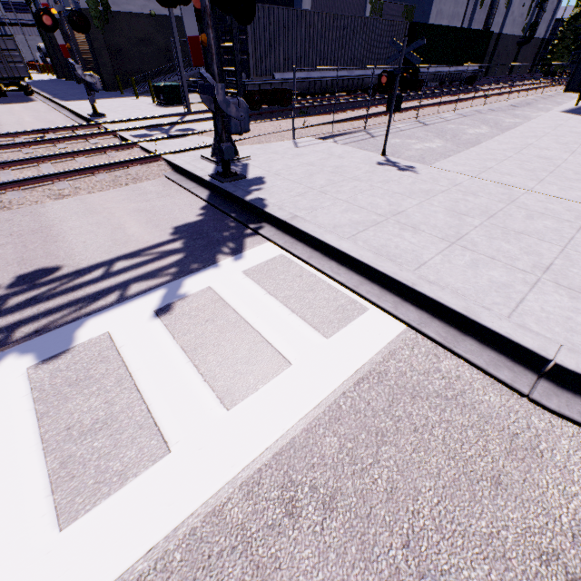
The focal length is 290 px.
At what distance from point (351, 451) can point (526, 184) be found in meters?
7.92

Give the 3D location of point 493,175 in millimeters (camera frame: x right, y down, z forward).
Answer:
(5268, -2982, 7543)

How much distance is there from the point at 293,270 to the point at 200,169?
4.93m

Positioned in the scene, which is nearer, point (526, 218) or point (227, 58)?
point (526, 218)

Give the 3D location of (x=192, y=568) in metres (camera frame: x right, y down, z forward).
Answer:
(-0.66, 1.87, 1.95)

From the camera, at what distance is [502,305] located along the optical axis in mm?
3629

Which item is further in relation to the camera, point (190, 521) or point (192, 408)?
point (192, 408)

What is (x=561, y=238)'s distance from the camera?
16.3ft

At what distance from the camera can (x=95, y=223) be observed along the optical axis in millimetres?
5895

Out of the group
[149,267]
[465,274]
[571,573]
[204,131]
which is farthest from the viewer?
[204,131]

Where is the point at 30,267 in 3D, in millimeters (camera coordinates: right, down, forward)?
(-4193, -373, 4684)

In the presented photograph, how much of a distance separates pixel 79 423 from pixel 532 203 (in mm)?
8444

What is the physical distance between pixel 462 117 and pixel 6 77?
29.6 metres

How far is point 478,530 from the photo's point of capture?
83.3 inches

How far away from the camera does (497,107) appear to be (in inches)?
774

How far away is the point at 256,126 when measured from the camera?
12.1 metres

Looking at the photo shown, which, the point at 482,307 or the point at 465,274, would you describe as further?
the point at 465,274

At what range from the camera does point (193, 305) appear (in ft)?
13.1

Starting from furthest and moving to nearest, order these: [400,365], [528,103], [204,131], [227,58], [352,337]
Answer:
[528,103]
[227,58]
[204,131]
[352,337]
[400,365]

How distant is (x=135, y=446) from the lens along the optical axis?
2.56 metres

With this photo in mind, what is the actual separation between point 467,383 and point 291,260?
299 centimetres

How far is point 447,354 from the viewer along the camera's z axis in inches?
132

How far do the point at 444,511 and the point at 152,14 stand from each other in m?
34.1
